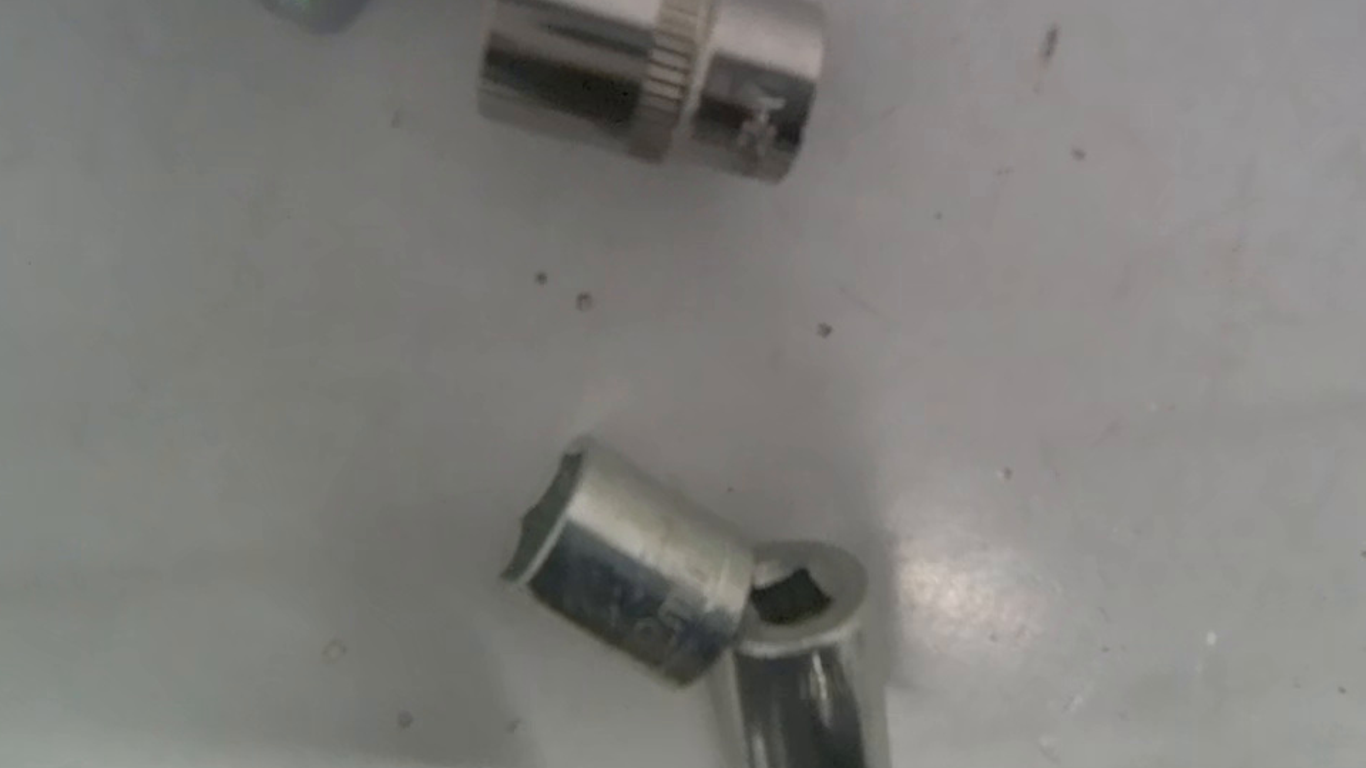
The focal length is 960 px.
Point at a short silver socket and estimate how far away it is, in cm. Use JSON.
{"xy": [631, 563], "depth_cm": 9.0}
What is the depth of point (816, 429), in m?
0.098
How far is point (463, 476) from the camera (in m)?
0.096
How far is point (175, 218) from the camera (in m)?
0.083
